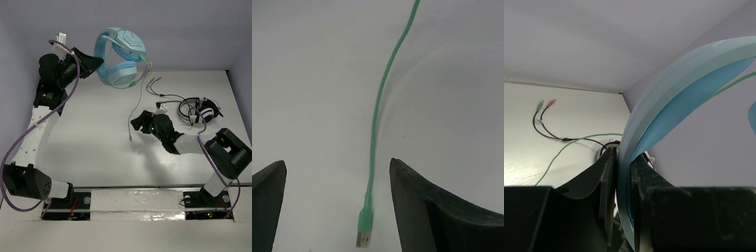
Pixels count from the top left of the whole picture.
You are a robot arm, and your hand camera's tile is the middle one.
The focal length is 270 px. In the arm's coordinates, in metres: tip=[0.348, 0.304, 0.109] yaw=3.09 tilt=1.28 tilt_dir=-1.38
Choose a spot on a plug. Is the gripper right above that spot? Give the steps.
Plug: pixel (364, 238)
Where the gripper would land: (406, 181)
Gap right in the image: about -0.045 m
Gap up in the image: about -0.043 m
Image right, in the arm's axes = (cos(yaw), sin(yaw)) = (cos(3.09), sin(3.09)) = (-0.999, 0.052)
Image up, in the arm's axes = (-sin(yaw), cos(yaw)) = (-0.052, -0.999)
Move = gap right * image right + gap up * image up = -0.045 * (-0.999, 0.052) + (-0.043) * (-0.052, -0.999) = (0.047, 0.041) m
Target = tip + move = (0.348, 0.304) + (0.047, 0.041) = (0.395, 0.345) m
Distance to move = sqrt(0.047^2 + 0.041^2) = 0.062 m
Lined up (within 0.02 m)? 0.062 >= 0.02, so no
